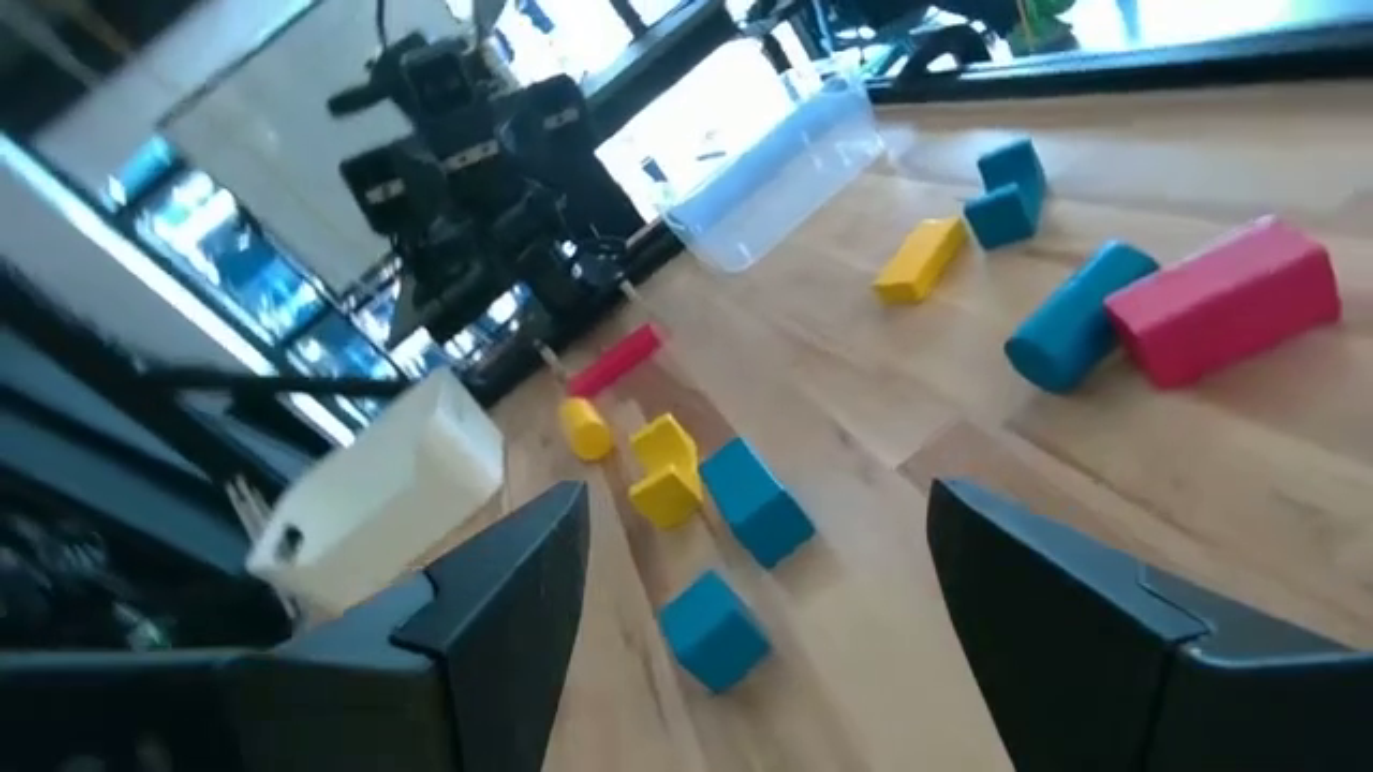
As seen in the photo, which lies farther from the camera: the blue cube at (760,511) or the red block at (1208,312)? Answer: The blue cube.
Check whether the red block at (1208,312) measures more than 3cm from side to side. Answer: Yes.
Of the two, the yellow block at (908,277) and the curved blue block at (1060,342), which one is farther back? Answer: The yellow block.
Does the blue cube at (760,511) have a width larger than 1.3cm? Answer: Yes.
